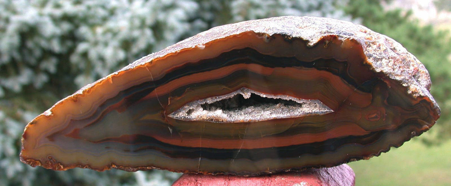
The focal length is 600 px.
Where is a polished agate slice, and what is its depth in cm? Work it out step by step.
Pixel: (244, 104)
Opposite edges: (23, 132), (427, 79)
Size in the image = sqrt((427 - 23)**2 + (132 - 79)**2) = 407 px
Real size ~ 12.0 cm
Distance from the camera = focal length * real size / size in the image = 600 * 12.0 / 407 = 17.7 cm
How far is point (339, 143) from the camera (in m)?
0.18
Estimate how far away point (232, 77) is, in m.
0.17
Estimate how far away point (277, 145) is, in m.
0.18
